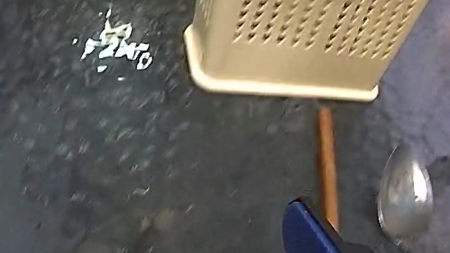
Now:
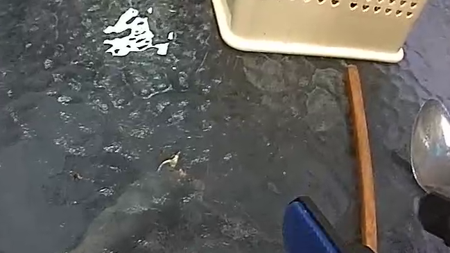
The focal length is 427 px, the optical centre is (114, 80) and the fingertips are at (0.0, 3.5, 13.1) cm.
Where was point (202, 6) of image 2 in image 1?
[174, 41]
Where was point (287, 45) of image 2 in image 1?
[258, 85]
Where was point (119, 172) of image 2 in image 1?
[93, 205]
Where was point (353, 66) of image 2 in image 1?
[326, 106]
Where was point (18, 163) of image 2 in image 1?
out of view
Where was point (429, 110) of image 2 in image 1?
[400, 156]
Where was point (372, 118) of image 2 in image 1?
[341, 161]
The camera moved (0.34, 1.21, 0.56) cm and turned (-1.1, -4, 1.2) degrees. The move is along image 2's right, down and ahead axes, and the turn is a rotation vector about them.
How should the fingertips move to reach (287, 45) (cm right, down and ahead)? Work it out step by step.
Same point in image 1: (258, 85)
Lens distortion: too large to triangulate
Depth by eye: about 24.3 cm
Right of the camera: about 10.5 cm
Down from the camera: about -2.1 cm
Offset = (right, down, depth) - fingertips = (10.5, -2.1, 24.3) - (0.0, 3.5, 13.1) = (10.5, -5.6, 11.2) cm
Would the fingertips close on that exact spot? no
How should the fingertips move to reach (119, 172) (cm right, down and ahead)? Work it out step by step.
Same point in image 1: (93, 205)
Lens distortion: too large to triangulate
Depth by eye: about 18.4 cm
Right of the camera = (x - centre x) * depth / focal length = (119 - 114) * 18.4 / 427 = 0.2 cm
Down from the camera = (y - centre y) * depth / focal length = (172 - 80) * 18.4 / 427 = 4.0 cm
Offset = (right, down, depth) - fingertips = (0.2, 4.0, 18.4) - (0.0, 3.5, 13.1) = (0.2, 0.5, 5.3) cm
Would the fingertips close on that exact spot? no
